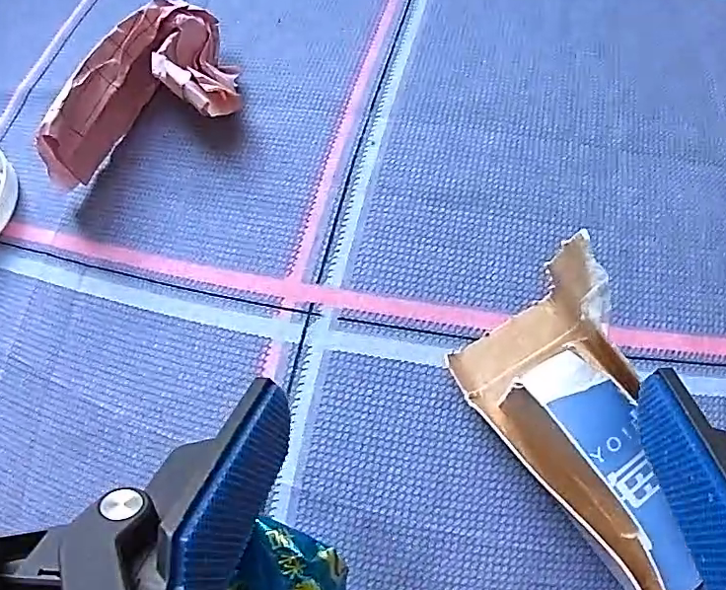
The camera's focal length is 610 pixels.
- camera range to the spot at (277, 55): 20.6cm
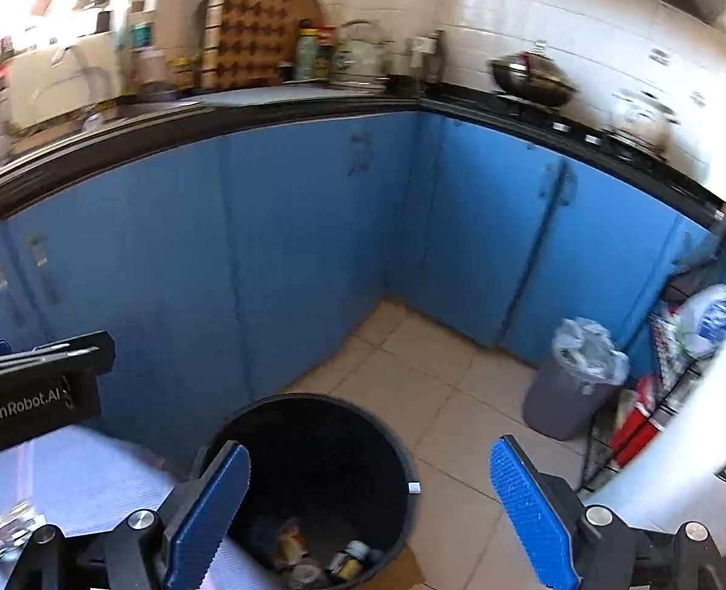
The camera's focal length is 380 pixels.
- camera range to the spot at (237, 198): 63.5cm
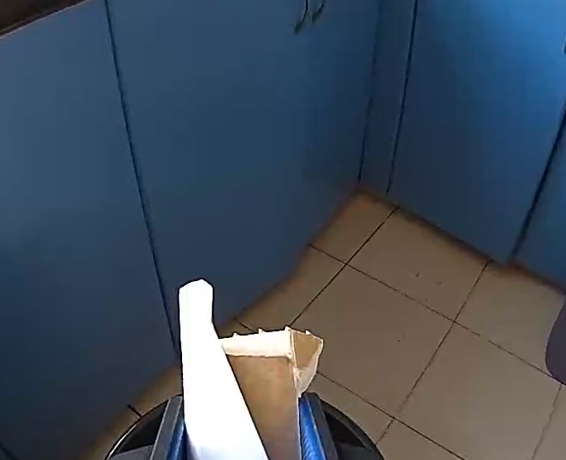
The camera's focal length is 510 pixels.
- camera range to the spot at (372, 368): 101.2cm
